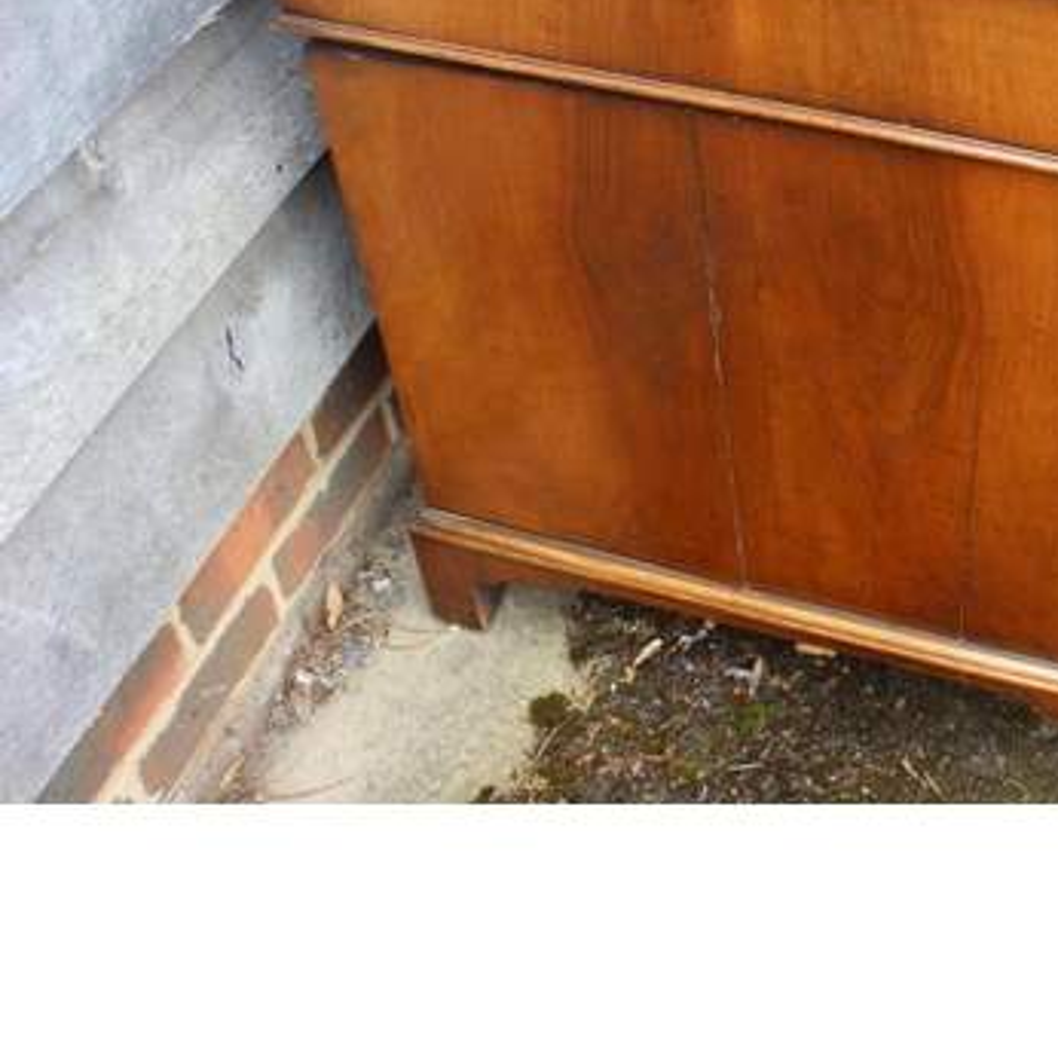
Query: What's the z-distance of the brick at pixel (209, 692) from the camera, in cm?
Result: 183.8 cm
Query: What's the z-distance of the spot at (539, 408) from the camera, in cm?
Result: 177.8 cm
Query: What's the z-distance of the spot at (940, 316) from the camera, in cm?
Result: 158.2 cm
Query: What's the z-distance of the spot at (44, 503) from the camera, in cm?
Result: 159.4 cm
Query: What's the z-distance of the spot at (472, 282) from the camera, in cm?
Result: 172.3 cm
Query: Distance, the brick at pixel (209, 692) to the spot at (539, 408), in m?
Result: 0.320 m
